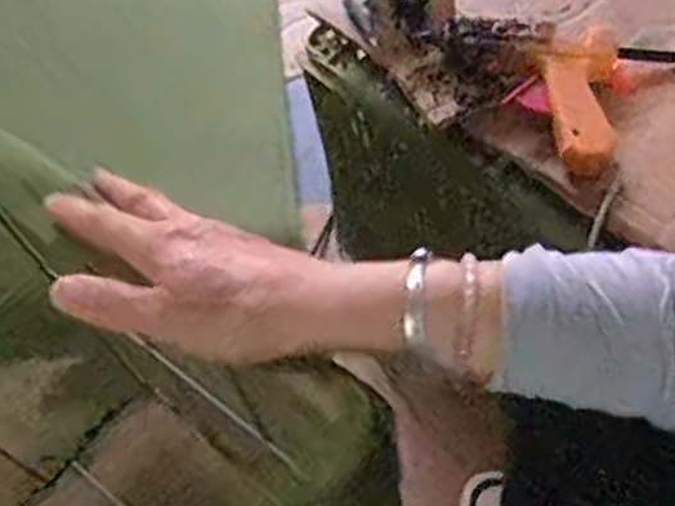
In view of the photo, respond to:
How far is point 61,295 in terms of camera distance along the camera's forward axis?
0.387m

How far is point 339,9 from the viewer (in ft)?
2.785

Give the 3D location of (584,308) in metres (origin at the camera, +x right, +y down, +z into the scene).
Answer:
(0.100, 0.023, 0.334)

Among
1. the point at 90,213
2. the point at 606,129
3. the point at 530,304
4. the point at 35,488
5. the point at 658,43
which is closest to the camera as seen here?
the point at 530,304

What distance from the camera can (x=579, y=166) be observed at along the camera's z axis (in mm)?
670

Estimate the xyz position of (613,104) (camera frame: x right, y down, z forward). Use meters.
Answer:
(0.238, -0.128, 0.699)

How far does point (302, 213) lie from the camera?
3.734ft

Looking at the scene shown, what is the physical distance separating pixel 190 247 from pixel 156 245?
0.051 feet

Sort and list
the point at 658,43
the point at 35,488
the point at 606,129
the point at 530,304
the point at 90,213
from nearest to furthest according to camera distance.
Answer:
the point at 530,304, the point at 90,213, the point at 606,129, the point at 658,43, the point at 35,488

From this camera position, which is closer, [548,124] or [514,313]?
[514,313]

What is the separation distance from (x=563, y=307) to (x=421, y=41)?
1.565 ft

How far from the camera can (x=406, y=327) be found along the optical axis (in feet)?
1.154

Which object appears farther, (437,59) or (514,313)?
(437,59)

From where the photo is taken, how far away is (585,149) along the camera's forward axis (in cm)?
66.5

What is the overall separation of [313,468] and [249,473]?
78 mm

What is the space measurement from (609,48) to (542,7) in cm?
10.4

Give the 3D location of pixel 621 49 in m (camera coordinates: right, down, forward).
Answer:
(0.260, -0.187, 0.738)

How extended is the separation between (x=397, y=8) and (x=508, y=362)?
0.491 metres

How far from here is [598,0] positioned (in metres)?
0.791

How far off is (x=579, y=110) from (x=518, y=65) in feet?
0.249

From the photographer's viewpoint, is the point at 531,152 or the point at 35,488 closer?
the point at 531,152

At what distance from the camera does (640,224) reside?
64.1 cm

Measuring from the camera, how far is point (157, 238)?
38.3cm
